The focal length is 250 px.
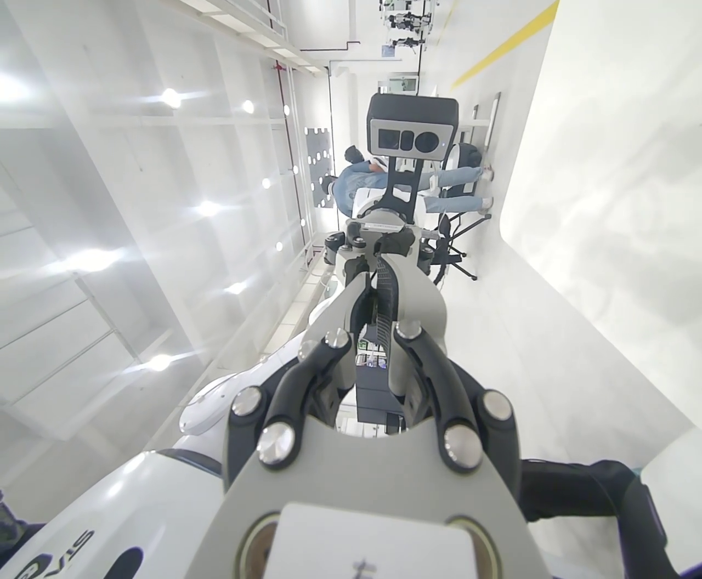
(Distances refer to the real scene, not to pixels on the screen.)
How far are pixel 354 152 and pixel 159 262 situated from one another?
3.36 meters

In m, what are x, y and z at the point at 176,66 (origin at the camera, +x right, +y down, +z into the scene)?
(-3.007, -3.156, 3.769)

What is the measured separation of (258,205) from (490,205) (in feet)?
16.46

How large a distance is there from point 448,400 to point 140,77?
529.3cm

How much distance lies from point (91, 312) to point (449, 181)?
4.61m

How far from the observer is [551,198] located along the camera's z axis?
1.155 ft

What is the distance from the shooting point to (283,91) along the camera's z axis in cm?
620.8

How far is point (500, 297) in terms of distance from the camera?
1.93 m

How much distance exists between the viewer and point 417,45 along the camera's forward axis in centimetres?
553.0

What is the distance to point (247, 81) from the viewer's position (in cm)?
508.6

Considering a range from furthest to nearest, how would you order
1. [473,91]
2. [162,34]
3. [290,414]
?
[162,34]
[473,91]
[290,414]

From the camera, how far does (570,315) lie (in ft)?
3.94

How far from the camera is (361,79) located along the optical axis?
20.508 ft

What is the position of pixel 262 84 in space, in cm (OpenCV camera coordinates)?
(-244.7, -415.6, 545.9)

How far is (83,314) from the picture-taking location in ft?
9.83

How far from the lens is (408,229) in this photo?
22.0 centimetres

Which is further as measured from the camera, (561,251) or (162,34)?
(162,34)

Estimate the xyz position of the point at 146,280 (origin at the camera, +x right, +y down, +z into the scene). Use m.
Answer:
(-3.283, 0.139, 3.566)

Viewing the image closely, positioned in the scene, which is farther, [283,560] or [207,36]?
[207,36]

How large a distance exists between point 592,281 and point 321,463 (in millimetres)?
335

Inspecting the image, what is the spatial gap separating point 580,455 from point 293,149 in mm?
7612

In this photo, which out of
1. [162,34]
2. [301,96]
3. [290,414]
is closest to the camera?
[290,414]

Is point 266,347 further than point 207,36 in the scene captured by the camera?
Yes
